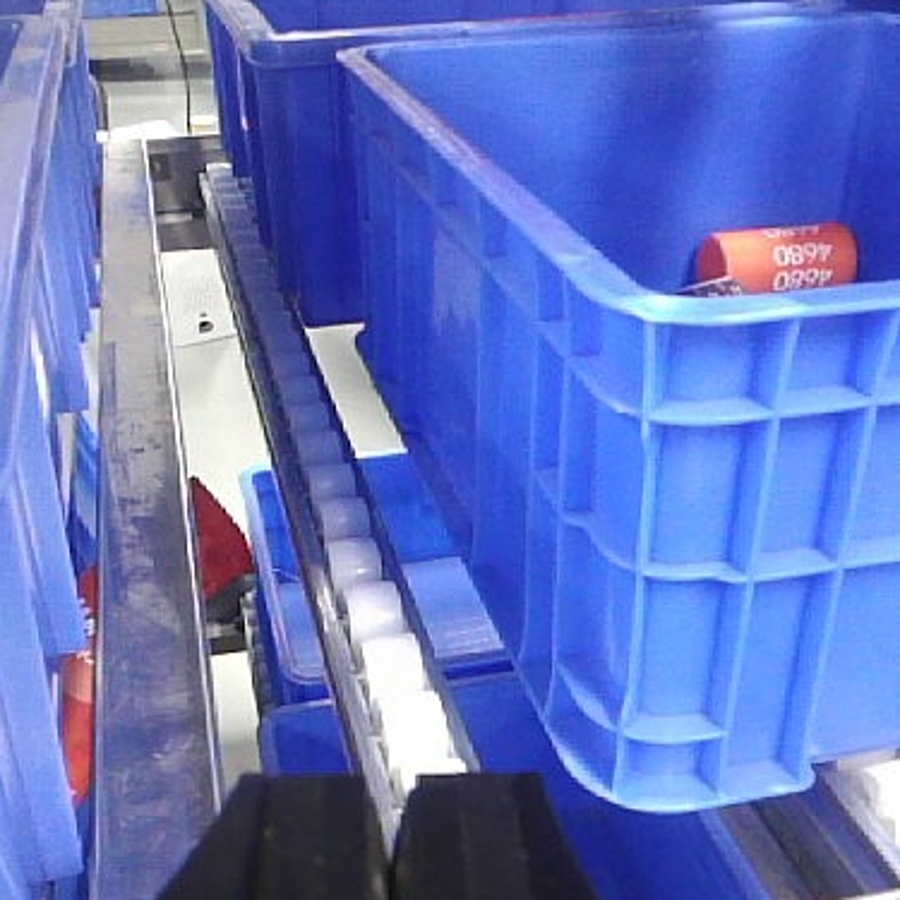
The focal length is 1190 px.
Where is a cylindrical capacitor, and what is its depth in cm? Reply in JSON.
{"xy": [771, 260], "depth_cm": 68.6}
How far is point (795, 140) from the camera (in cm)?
68.3
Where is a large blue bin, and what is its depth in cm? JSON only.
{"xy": [286, 133], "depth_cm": 63.5}
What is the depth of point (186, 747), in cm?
36.9
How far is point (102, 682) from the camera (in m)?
0.369
